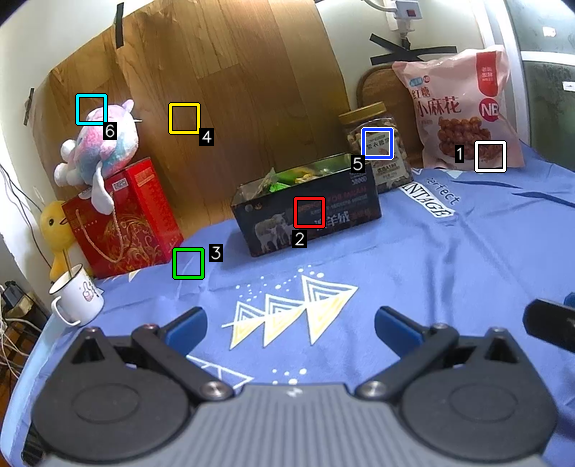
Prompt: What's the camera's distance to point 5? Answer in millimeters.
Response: 423 mm.

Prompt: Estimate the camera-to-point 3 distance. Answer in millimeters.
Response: 419 mm.

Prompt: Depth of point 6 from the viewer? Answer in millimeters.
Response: 416 mm.

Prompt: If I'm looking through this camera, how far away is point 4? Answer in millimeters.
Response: 467 mm.

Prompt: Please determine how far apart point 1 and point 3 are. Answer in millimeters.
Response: 570 mm.

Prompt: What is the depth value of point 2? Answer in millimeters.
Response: 371 mm.

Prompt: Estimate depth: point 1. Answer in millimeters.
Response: 374 mm.

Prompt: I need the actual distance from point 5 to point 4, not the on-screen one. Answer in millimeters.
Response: 378 mm.

